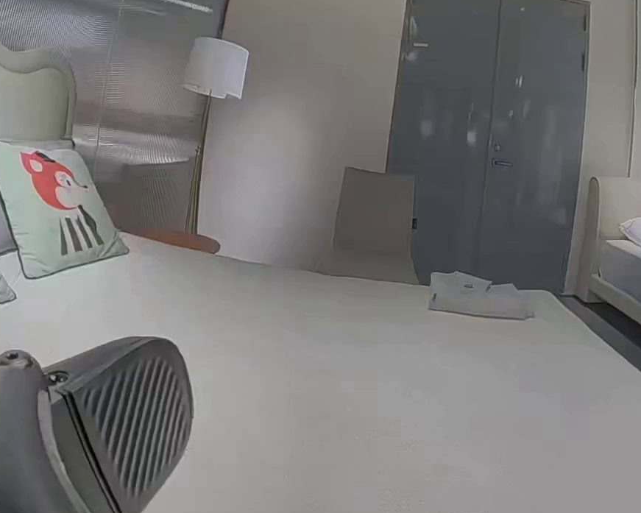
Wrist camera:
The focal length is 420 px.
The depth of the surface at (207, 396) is 69.5 centimetres.
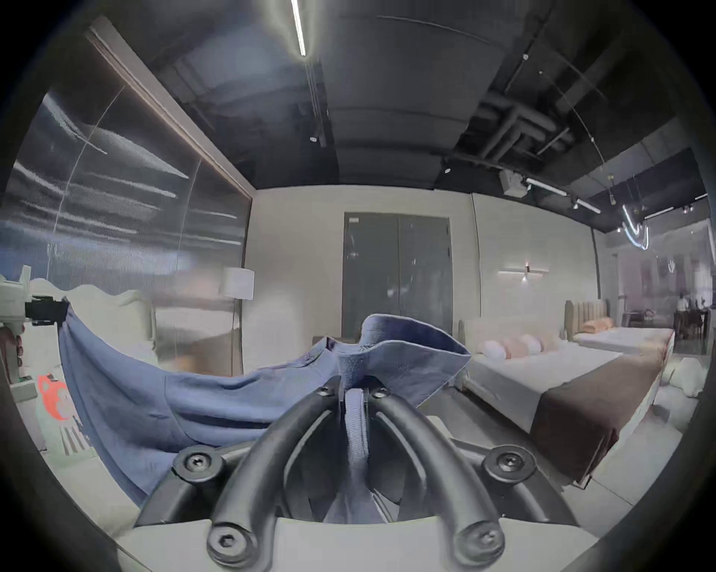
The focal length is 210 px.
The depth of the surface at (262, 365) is 248.1 centimetres.
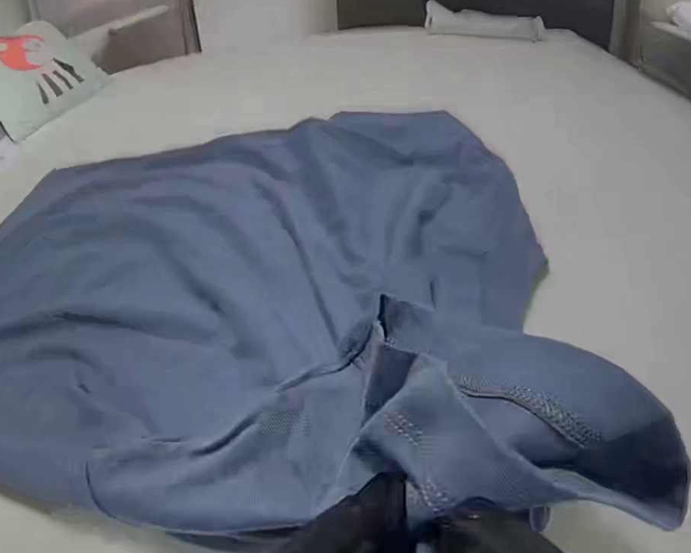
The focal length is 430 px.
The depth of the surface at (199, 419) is 21.2 centimetres.
